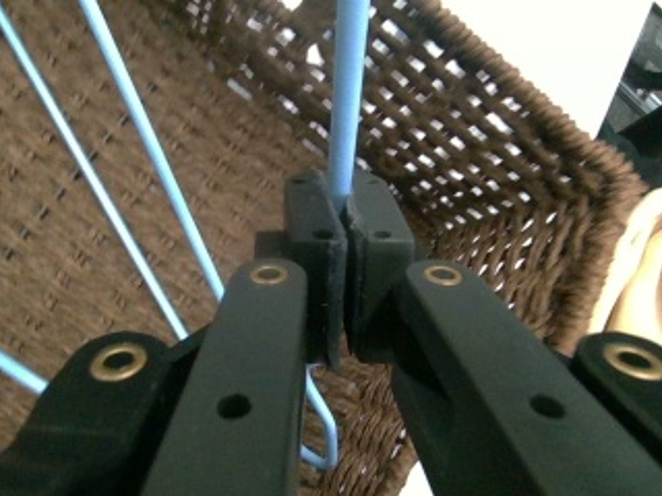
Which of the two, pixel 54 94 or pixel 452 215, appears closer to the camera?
pixel 54 94

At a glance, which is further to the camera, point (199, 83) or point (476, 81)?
point (199, 83)

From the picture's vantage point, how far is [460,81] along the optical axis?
0.605 feet

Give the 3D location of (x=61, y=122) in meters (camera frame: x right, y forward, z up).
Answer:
(-0.131, 0.207, 0.061)

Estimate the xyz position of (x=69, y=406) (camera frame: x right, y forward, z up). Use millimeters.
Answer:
(-33, 54, -20)

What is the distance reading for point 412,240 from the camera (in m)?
0.090

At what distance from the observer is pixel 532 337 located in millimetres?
67

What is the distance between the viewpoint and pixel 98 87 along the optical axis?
0.712 feet

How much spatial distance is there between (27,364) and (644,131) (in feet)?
2.427

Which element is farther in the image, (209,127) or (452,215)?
(452,215)

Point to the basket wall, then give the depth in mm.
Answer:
[503, 133], 194 mm

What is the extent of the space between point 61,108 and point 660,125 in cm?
68.7

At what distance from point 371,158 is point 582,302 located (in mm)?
128

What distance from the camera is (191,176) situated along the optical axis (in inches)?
9.02

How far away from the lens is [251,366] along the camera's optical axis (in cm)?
6.0

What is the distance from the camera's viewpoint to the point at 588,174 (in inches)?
7.40

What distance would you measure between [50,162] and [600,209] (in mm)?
241

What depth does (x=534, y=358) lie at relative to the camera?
6.3 cm
